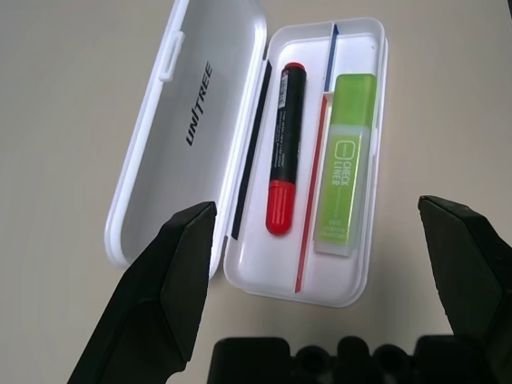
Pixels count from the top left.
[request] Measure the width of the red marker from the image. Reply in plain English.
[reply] The red marker is roughly 1.7 cm across.
